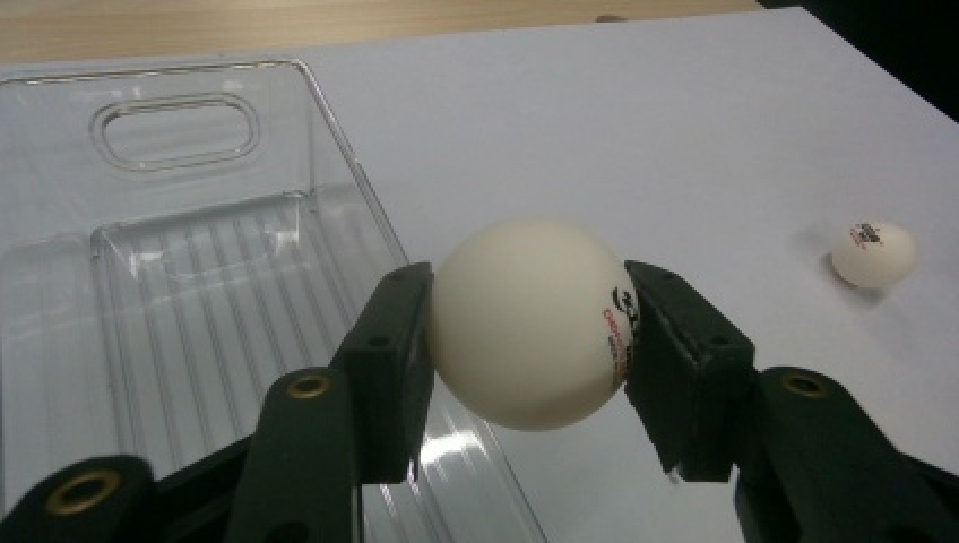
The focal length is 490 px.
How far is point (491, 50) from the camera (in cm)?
35.3
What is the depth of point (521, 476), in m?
0.193
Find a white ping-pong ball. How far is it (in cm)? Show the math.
Location: (874, 254)
Opposite edges: (874, 222), (874, 288)
Apparent size = 288 - 222 = 66 px
Physical size: about 3.8 cm
Distance from the camera = focal length * physical size / apparent size = 490 * 3.8 / 66 = 28.2 cm
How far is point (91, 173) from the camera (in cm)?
18.9
